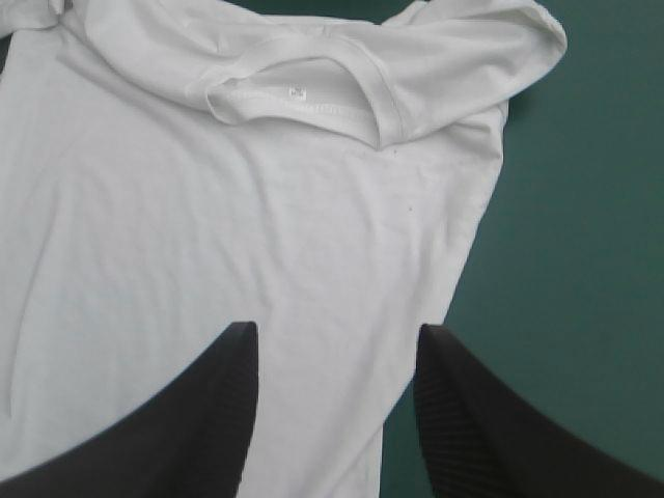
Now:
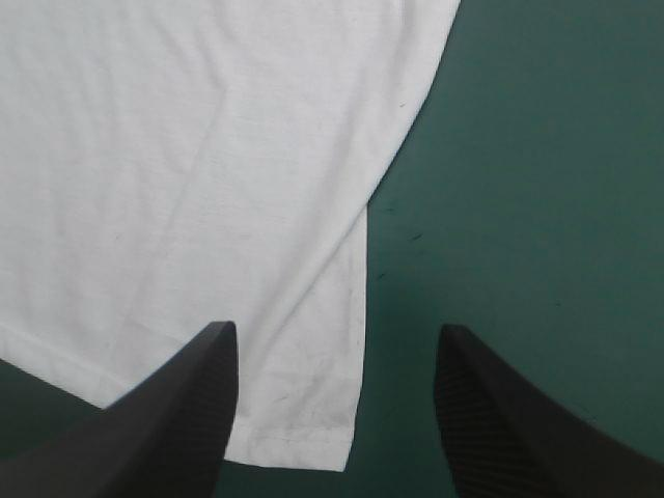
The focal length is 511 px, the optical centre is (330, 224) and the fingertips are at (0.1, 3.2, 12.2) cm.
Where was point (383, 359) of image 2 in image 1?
out of view
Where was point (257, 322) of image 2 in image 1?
out of view
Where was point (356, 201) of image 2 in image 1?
[374, 421]
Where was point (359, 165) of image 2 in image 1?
[378, 388]
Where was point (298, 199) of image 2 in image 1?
[325, 413]
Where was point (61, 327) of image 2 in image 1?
out of view
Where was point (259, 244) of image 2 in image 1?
[289, 450]
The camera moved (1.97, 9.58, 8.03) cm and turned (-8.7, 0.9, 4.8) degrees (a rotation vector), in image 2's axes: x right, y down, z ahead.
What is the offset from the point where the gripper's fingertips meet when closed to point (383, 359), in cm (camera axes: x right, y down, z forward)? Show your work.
Same point in image 1: out of view, so can't triangulate
Estimated depth ~ 30.2 cm
Right of the camera = (x - centre x) * depth / focal length = (383 - 330) * 30.2 / 511 = 3.1 cm
Down from the camera = (y - centre y) * depth / focal length = (359 - 224) * 30.2 / 511 = 8.0 cm
Offset = (right, down, depth) - fingertips = (3.1, 8.0, 30.2) - (0.1, 3.2, 12.2) = (3.0, 4.8, 18.0) cm
Between the fingers? no
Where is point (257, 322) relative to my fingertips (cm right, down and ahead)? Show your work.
Same point in image 1: out of view, so can't triangulate
Estimated depth ~ 31.1 cm
Right of the camera = (x - centre x) * depth / focal length = (257 - 330) * 31.1 / 511 = -4.4 cm
Down from the camera = (y - centre y) * depth / focal length = (322 - 224) * 31.1 / 511 = 6.0 cm
Offset = (right, down, depth) - fingertips = (-4.4, 6.0, 31.1) - (0.1, 3.2, 12.2) = (-4.5, 2.8, 18.9) cm
Between the fingers? no
